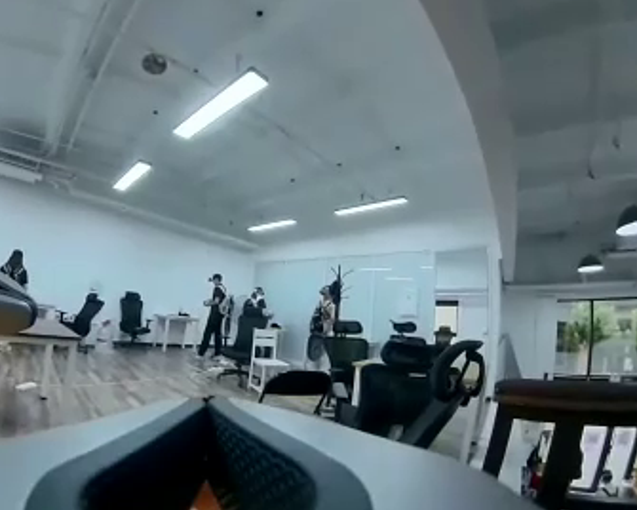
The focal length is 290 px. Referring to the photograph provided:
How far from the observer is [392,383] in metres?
1.48

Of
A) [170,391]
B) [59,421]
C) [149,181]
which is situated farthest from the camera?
[149,181]

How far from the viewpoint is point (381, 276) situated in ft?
18.61

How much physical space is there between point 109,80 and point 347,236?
502.3 centimetres

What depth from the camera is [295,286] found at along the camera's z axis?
6228 millimetres

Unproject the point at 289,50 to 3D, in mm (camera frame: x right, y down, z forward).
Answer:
(-160, -2144, 2726)

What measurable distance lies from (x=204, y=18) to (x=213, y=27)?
0.465ft

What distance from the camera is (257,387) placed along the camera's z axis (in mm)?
3744

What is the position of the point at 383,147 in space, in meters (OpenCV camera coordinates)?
(1.095, -1.703, 4.730)

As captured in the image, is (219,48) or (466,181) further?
(466,181)

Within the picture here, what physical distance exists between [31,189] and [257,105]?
170.68 inches

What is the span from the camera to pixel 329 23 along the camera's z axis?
245.9cm

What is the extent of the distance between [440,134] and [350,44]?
6.877 feet

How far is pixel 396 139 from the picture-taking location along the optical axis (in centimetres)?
449.6

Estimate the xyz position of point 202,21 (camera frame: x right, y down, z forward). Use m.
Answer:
(-0.914, -2.260, 2.166)

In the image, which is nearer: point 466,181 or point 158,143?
point 158,143

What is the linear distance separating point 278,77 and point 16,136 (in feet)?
14.10

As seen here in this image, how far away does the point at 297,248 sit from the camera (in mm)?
6612

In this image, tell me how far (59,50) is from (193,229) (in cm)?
429.6

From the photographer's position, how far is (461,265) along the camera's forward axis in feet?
16.92

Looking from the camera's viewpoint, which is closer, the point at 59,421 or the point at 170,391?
the point at 59,421

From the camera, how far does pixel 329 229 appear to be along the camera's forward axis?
6.40 meters

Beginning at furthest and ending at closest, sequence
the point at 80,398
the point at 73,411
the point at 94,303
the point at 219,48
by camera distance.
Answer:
the point at 94,303, the point at 219,48, the point at 80,398, the point at 73,411
